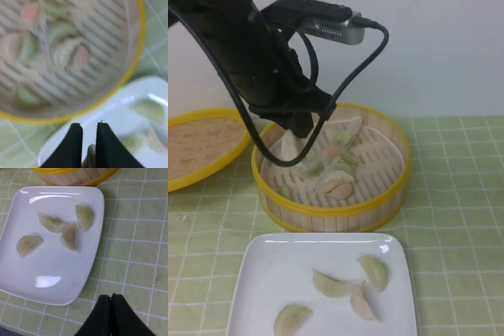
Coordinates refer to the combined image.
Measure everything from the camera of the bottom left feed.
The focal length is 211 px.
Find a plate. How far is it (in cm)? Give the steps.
Position in the image: (43, 265)
Opposite edges: (29, 300), (67, 186)
Size in the image = sqrt((67 - 29)^2 + (300 - 186)^2) = 120 px
Actual size ≈ 24.0 cm
Depth = focal length * actual size / size in the image = 211 * 24.0 / 120 = 42.2 cm
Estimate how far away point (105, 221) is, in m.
0.398
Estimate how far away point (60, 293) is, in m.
0.384
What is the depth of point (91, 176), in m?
0.406
